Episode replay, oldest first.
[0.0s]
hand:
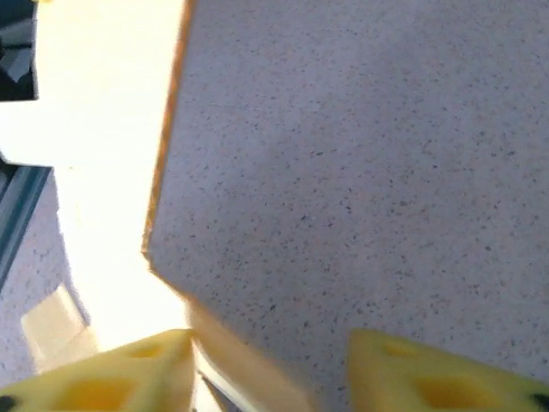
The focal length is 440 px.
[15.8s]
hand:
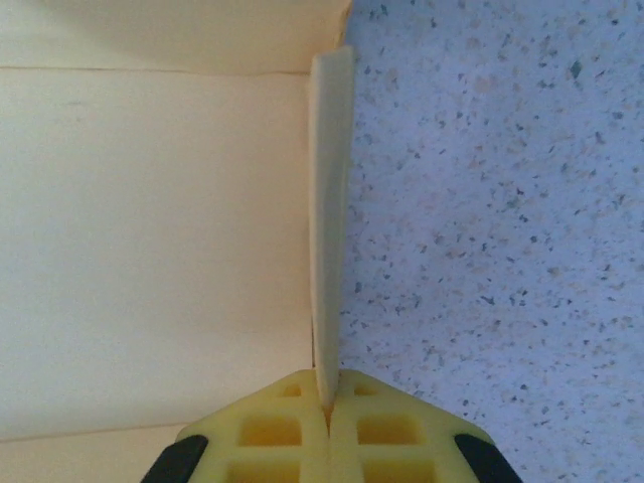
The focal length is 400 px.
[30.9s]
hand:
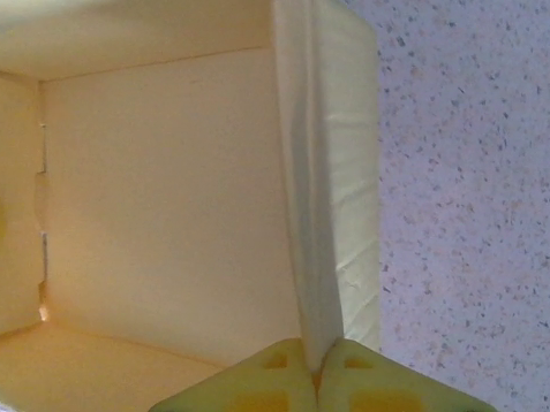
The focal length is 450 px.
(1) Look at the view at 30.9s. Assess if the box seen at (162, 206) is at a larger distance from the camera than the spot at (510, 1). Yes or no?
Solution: No
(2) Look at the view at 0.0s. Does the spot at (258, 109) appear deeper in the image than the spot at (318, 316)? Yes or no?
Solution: Yes
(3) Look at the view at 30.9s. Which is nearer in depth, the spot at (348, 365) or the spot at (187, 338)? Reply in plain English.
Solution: The spot at (348, 365) is nearer the lens.
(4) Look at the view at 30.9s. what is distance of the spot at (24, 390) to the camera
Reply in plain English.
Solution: Maybe 5.0 inches.
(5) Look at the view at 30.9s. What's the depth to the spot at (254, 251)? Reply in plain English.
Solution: Looks like 4.7 inches.
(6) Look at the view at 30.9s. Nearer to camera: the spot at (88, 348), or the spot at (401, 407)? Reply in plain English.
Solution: The spot at (401, 407) is nearer the lens.
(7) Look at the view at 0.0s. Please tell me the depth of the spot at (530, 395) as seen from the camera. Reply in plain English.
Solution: Estimated at 2.6 inches.
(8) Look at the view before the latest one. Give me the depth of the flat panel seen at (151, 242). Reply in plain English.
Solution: Around 4.2 inches.
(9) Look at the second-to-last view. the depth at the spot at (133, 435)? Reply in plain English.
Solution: Its depth is about 4.7 inches.
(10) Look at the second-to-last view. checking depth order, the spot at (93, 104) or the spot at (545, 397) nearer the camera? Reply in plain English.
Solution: The spot at (93, 104).
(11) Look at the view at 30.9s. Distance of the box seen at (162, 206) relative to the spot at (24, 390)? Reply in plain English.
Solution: approx 2.4 inches
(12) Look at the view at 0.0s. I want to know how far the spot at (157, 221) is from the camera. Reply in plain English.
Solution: Roughly 14.9 inches.
